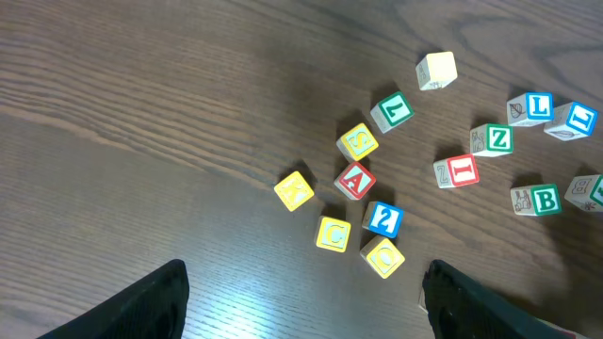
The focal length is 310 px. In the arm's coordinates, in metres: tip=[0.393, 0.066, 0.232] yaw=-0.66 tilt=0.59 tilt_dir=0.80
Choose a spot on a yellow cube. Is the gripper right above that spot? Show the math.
Yellow cube: pixel (294, 191)
Where the gripper would land: (286, 230)
Offset right in the picture ≈ 0.007 m
Offset up in the picture ≈ 0.040 m
Picture right, in the arm's axes = (cos(yaw), sin(yaw)) = (cos(-0.66), sin(-0.66)) = (0.790, -0.613)
Picture up, in the arm's axes = (-sin(yaw), cos(yaw)) = (0.613, 0.790)
Move = offset right · picture right + offset up · picture up = 0.007 · (0.790, -0.613) + 0.040 · (0.613, 0.790) = (0.030, 0.027) m
Goal = tip + move = (0.393, 0.066) + (0.030, 0.027) = (0.423, 0.093) m
Length of the move = √(0.030² + 0.027²) = 0.040 m
Lined up (within 0.02 m)? 0.040 ≥ 0.02, so no
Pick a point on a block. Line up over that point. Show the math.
Block: pixel (436, 67)
Where the gripper would land: (286, 230)
Offset right in the picture ≈ 0.157 m
Offset up in the picture ≈ 0.174 m
Picture right, in the arm's axes = (cos(yaw), sin(yaw)) = (cos(-0.66), sin(-0.66)) = (0.790, -0.613)
Picture up, in the arm's axes = (-sin(yaw), cos(yaw)) = (0.613, 0.790)
Move = offset right · picture right + offset up · picture up = 0.157 · (0.790, -0.613) + 0.174 · (0.613, 0.790) = (0.231, 0.041) m
Goal = tip + move = (0.393, 0.066) + (0.231, 0.041) = (0.624, 0.107) m
Length of the move = √(0.231² + 0.041²) = 0.235 m
Already lined up (within 0.02 m)? 0.235 ≥ 0.02, so no
